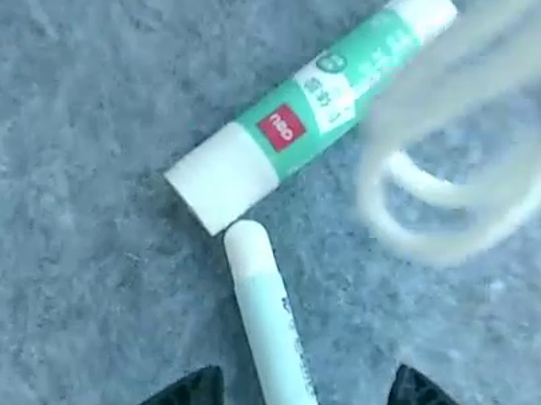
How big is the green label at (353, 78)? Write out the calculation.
Physical size ≈ 4.9 cm
Edge pixels: (262, 148), (414, 32)
Size in the image = √((414 − 262)² + (148 − 32)²) = 191 px
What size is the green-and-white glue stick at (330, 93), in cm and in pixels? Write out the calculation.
Physical size ≈ 8.5 cm
Edge pixels: (187, 205), (450, 1)
Size in the image = √((450 − 187)² + (205 − 1)²) = 333 px
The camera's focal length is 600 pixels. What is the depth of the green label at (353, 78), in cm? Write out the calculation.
Depth = focal length × physical size ÷ size in the image = 600 × 4.9 ÷ 191 = 15.4 cm
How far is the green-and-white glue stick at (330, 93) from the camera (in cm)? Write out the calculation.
Depth = focal length × physical size ÷ size in the image = 600 × 8.5 ÷ 333 = 15.3 cm
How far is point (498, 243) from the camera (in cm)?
16.2
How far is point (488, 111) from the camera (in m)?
0.167
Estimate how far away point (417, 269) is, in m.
0.161
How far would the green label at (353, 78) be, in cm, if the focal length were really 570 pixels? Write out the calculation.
Depth = focal length × physical size ÷ size in the image = 570 × 4.9 ÷ 191 = 14.6 cm
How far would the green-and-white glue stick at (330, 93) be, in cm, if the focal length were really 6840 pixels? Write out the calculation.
Depth = focal length × physical size ÷ size in the image = 6840 × 8.5 ÷ 333 = 174.6 cm
